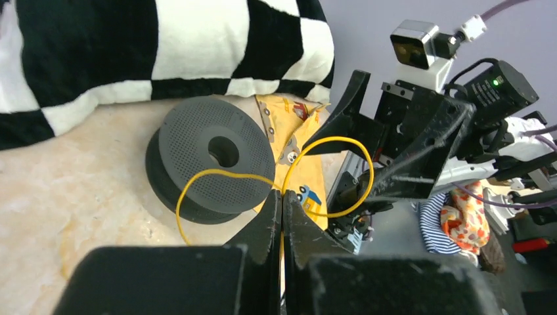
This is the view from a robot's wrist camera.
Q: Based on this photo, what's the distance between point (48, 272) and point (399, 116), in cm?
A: approximately 42.5 cm
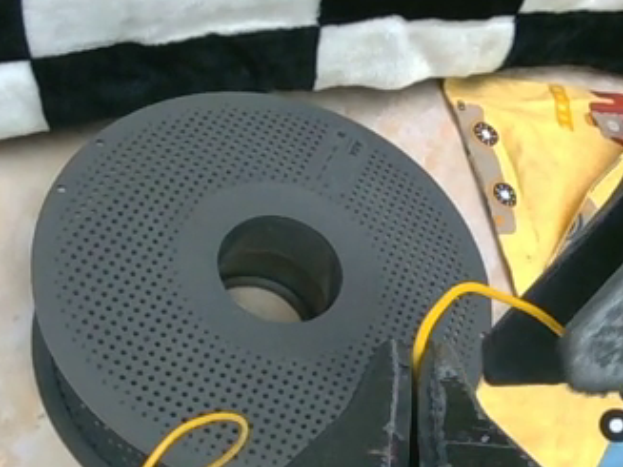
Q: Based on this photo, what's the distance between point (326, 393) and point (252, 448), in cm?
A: approximately 3.9 cm
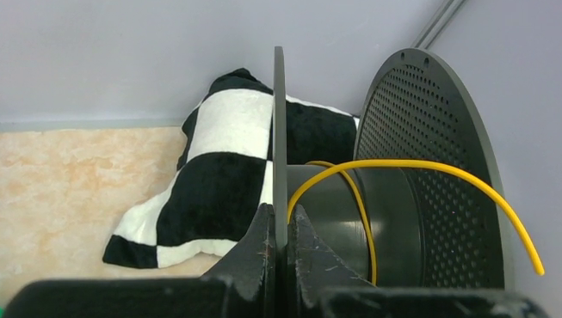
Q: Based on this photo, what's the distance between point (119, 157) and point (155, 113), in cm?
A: approximately 13.3 cm
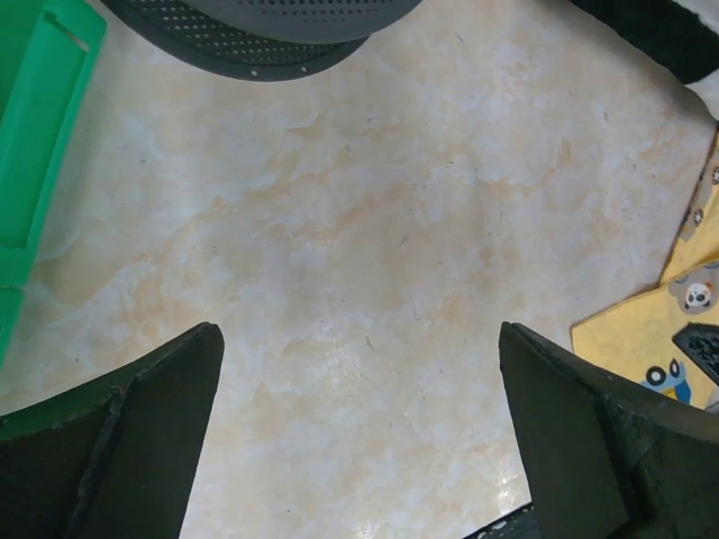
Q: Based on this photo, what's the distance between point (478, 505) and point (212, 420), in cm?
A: approximately 21.9 cm
